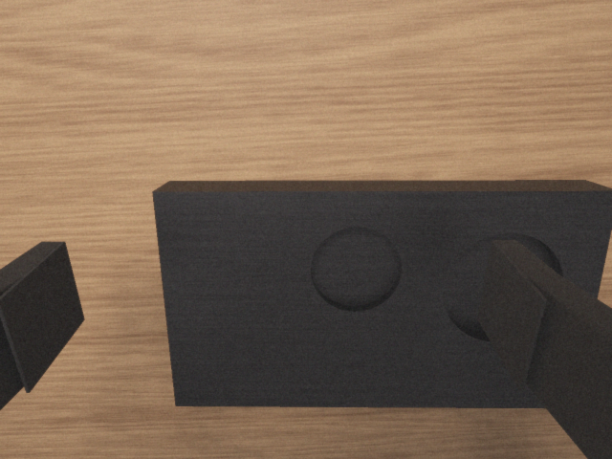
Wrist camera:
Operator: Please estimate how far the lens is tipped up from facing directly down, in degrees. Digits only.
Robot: 17
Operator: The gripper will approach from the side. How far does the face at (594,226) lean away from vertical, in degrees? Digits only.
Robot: 90
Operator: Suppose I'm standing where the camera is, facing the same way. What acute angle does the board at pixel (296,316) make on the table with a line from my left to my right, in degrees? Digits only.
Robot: 0
